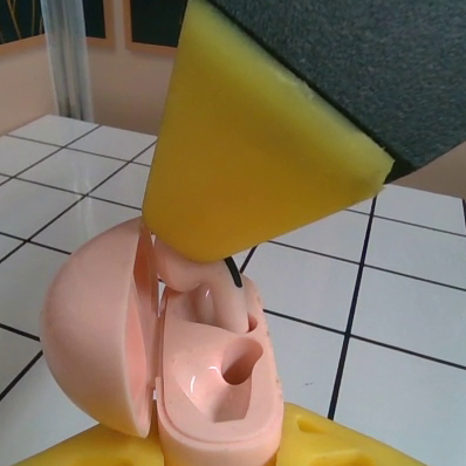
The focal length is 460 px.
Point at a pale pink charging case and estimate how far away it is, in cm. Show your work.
Location: (111, 349)
Endpoints: (69, 257), (278, 446)
Size in the image = √((278 − 69)² + (446 − 257)²) = 282 px
Real size ≈ 4.4 cm
Distance = focal length × real size / size in the image = 460 × 4.4 / 282 = 7.2 cm
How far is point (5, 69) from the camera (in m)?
0.62
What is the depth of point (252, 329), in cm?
8.9
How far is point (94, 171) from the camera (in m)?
0.56
